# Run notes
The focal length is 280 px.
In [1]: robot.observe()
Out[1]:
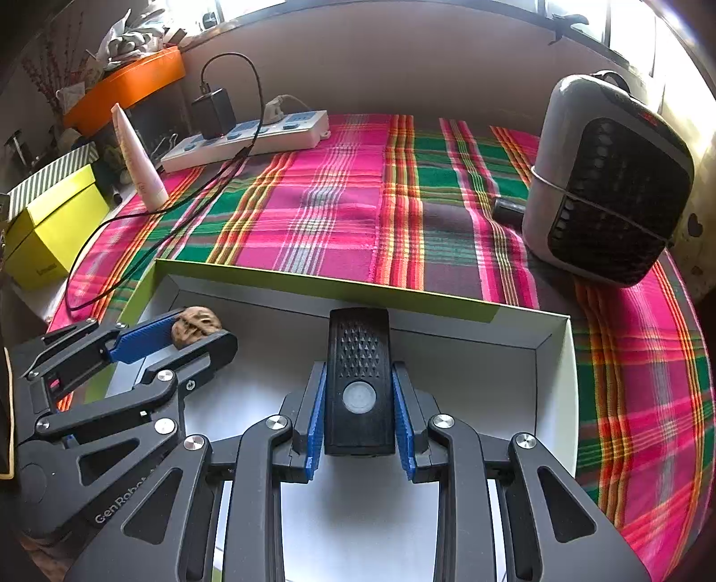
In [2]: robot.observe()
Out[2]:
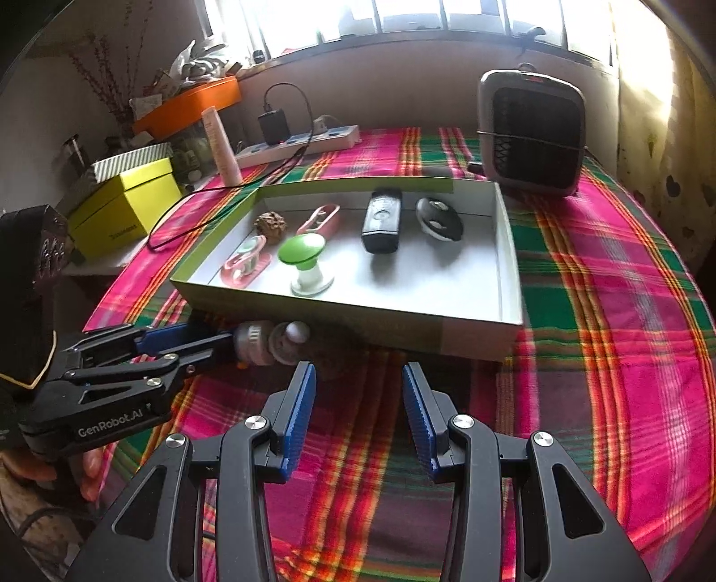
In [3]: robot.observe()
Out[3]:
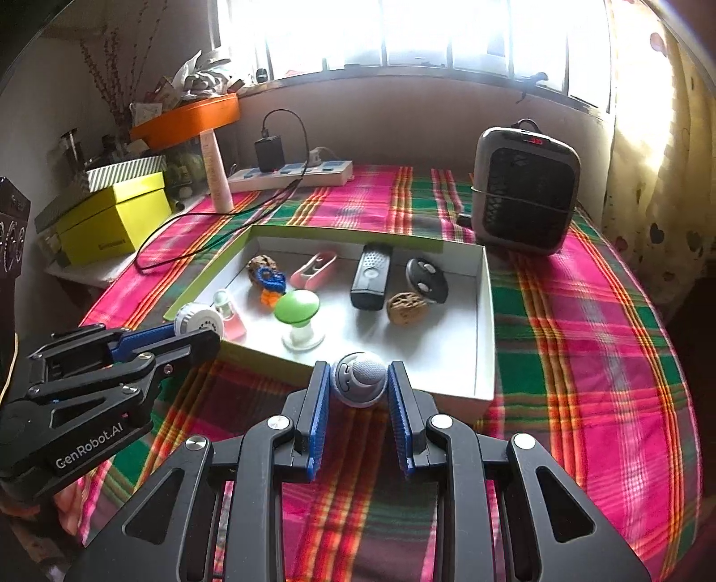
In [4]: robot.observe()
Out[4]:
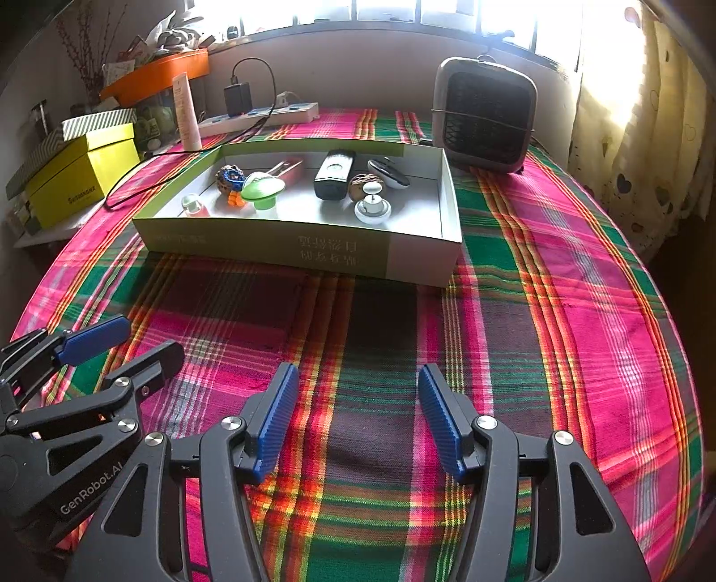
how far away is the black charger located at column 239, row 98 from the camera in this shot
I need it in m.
Around 0.382 meters.
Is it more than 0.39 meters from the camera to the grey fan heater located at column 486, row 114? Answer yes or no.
No.
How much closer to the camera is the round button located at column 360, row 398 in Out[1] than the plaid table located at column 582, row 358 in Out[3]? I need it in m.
0.063 meters.
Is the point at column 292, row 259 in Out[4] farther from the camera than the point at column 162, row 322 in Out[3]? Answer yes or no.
No.
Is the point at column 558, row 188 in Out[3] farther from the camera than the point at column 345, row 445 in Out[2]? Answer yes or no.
Yes.
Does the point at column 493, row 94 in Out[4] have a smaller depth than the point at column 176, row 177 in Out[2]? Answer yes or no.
Yes.
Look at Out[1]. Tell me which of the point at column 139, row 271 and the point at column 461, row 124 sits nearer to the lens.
The point at column 139, row 271.
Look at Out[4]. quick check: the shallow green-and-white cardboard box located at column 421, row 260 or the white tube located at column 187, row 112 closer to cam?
The shallow green-and-white cardboard box.
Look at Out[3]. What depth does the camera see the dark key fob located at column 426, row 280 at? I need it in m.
Around 0.217 meters.
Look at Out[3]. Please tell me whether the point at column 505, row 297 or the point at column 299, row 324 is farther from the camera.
The point at column 505, row 297.
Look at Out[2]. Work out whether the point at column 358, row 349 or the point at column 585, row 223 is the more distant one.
The point at column 585, row 223.
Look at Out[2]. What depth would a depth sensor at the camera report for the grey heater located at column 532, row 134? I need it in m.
Around 0.188 meters.
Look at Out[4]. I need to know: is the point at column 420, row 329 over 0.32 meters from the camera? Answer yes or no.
No.
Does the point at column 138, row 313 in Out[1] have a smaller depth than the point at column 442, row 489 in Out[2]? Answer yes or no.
No.
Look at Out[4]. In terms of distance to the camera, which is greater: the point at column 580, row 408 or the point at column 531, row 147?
The point at column 531, row 147.
